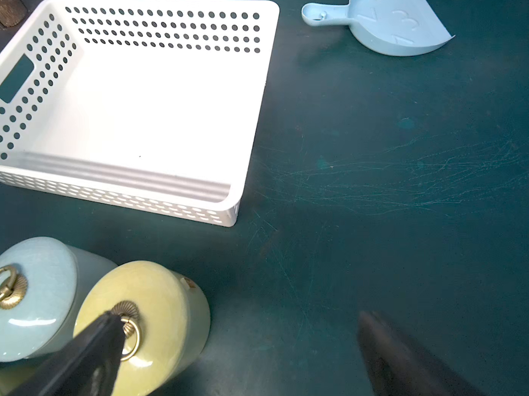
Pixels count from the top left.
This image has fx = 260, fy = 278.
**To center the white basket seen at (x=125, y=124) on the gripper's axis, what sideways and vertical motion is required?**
Left by 160 mm, up by 1 mm.

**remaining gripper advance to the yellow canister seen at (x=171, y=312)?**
60 mm.

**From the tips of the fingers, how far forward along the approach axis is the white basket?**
301 mm.

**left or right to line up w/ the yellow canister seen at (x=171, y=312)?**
Left.

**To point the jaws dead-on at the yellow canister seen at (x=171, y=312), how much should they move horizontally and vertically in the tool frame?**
Left by 46 mm, down by 64 mm.

